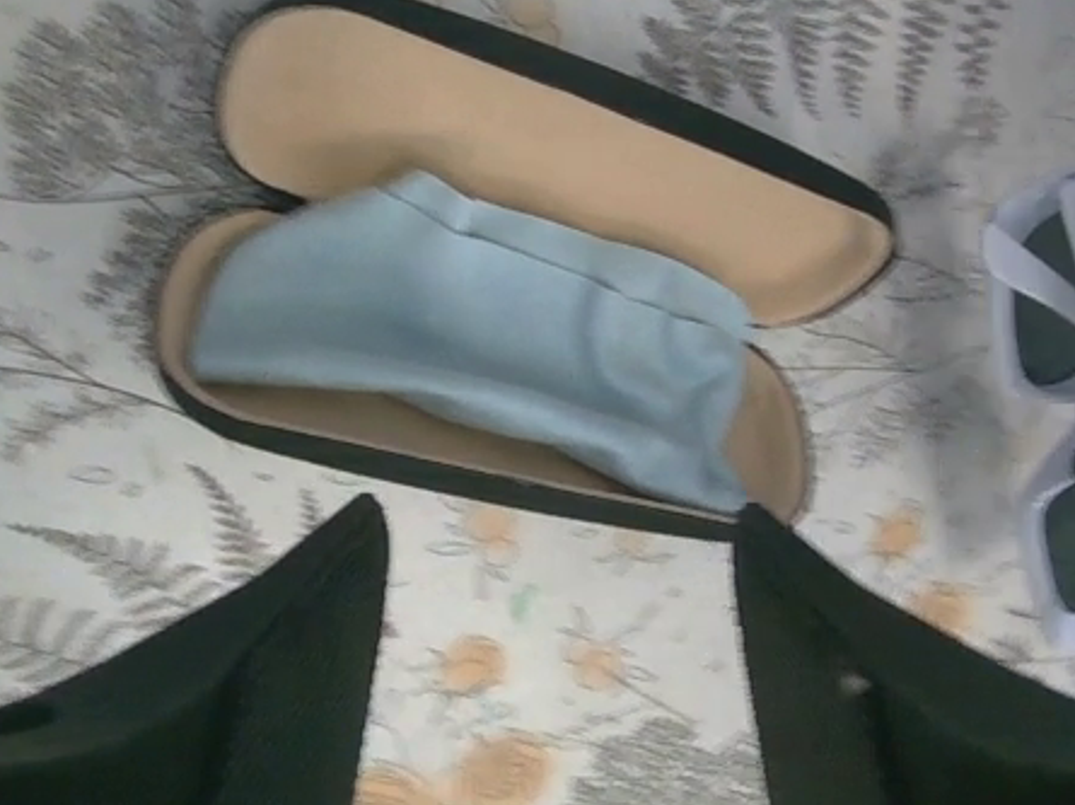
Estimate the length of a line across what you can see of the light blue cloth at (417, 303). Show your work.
True size ≈ 13.2 cm
Edges: (229, 254), (741, 388)
Size in the image = √((741 − 229)² + (388 − 254)²) = 529 px
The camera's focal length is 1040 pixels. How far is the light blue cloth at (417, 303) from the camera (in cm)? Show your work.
Depth = focal length × true size ÷ size in the image = 1040 × 13.2 ÷ 529 = 26.0 cm
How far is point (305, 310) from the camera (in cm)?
22.6
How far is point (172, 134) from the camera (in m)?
0.23
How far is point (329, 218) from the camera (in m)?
0.23
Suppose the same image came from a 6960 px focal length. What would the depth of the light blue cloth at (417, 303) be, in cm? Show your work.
Depth = focal length × true size ÷ size in the image = 6960 × 13.2 ÷ 529 = 173.7 cm
